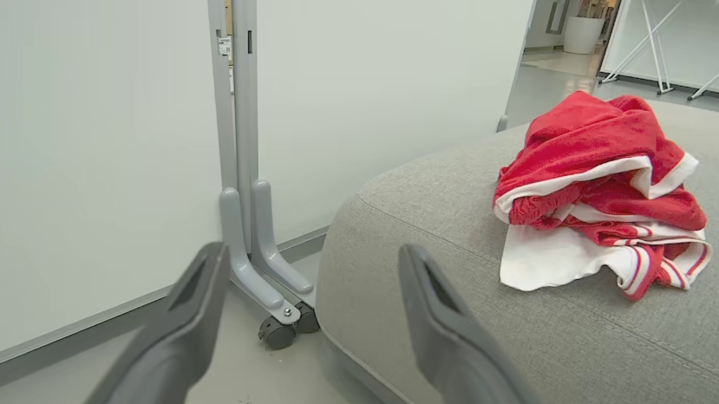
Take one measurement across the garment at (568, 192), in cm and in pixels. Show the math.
Physical size ≈ 17.7 cm
Edges: (496, 187), (696, 203)
Size in pixels = √((696 - 496)² + (203 - 187)²) = 201 px
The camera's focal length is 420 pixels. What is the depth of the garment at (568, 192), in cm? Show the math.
Distance from the camera = focal length × physical size / size in pixels = 420 × 17.7 / 201 = 37.0 cm
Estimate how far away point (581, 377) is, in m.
0.357
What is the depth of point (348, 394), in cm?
67.2
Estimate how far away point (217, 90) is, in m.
0.686
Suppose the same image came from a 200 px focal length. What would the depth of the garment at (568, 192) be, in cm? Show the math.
Distance from the camera = focal length × physical size / size in pixels = 200 × 17.7 / 201 = 17.6 cm
